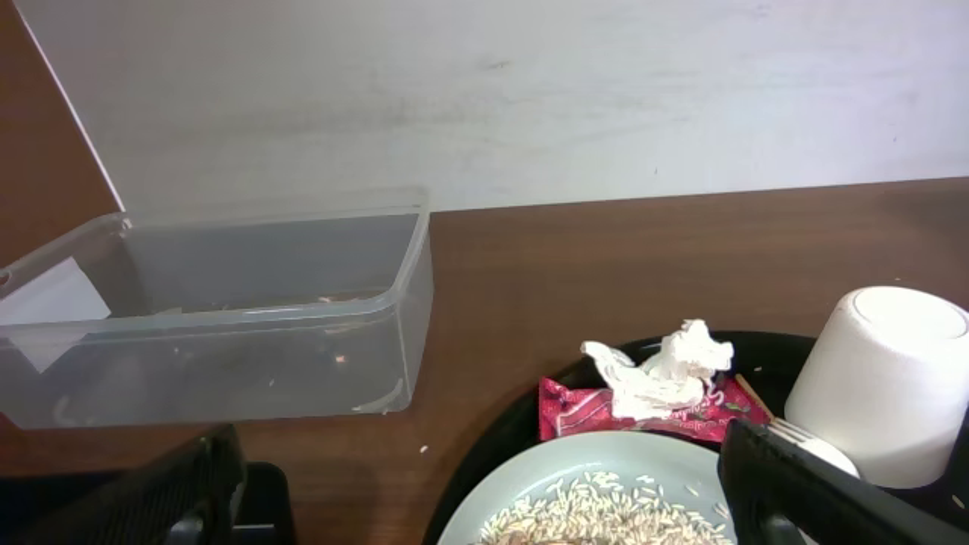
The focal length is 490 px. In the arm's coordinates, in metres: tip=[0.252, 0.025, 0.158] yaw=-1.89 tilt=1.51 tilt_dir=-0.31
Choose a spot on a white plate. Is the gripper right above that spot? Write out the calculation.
White plate: pixel (627, 453)
Going straight down, the gripper lands: below the picture
Error right in the picture ≈ 0.064 m
Error up in the picture ≈ 0.121 m
Picture right, in the arm's axes = (cos(yaw), sin(yaw)) = (cos(-1.89), sin(-1.89)) = (-0.314, -0.949)
Picture up, in the arm's axes = (-sin(yaw), cos(yaw)) = (0.949, -0.314)
Move = error right · picture right + error up · picture up = 0.064 · (-0.314, -0.949) + 0.121 · (0.949, -0.314) = (0.095, -0.099) m
Target = tip + move = (0.252, 0.025) + (0.095, -0.099) = (0.347, -0.074) m
Length of the move = √(0.095² + (-0.099)²) = 0.137 m
Lined up (within 0.02 m)? 0.137 ≥ 0.02, so no
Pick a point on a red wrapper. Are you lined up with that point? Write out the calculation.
Red wrapper: pixel (573, 409)
Going straight down, the gripper lands: below the picture
Error right in the picture ≈ 0.039 m
Error up in the picture ≈ 0.154 m
Picture right, in the arm's axes = (cos(yaw), sin(yaw)) = (cos(-1.89), sin(-1.89)) = (-0.314, -0.949)
Picture up, in the arm's axes = (-sin(yaw), cos(yaw)) = (0.949, -0.314)
Move = error right · picture right + error up · picture up = 0.039 · (-0.314, -0.949) + 0.154 · (0.949, -0.314) = (0.134, -0.085) m
Target = tip + move = (0.252, 0.025) + (0.134, -0.085) = (0.386, -0.060) m
Length of the move = √(0.134² + (-0.085)²) = 0.159 m
Lined up (within 0.02 m)? 0.159 ≥ 0.02, so no
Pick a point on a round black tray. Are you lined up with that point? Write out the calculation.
Round black tray: pixel (768, 353)
Going straight down, the gripper lands: below the picture
Error right in the picture ≈ 0.177 m
Error up in the picture ≈ 0.197 m
Picture right, in the arm's axes = (cos(yaw), sin(yaw)) = (cos(-1.89), sin(-1.89)) = (-0.314, -0.949)
Picture up, in the arm's axes = (-sin(yaw), cos(yaw)) = (0.949, -0.314)
Move = error right · picture right + error up · picture up = 0.177 · (-0.314, -0.949) + 0.197 · (0.949, -0.314) = (0.131, -0.230) m
Target = tip + move = (0.252, 0.025) + (0.131, -0.230) = (0.383, -0.205) m
Length of the move = √(0.131² + (-0.230)²) = 0.265 m
Lined up (within 0.02 m)? 0.265 ≥ 0.02, so no
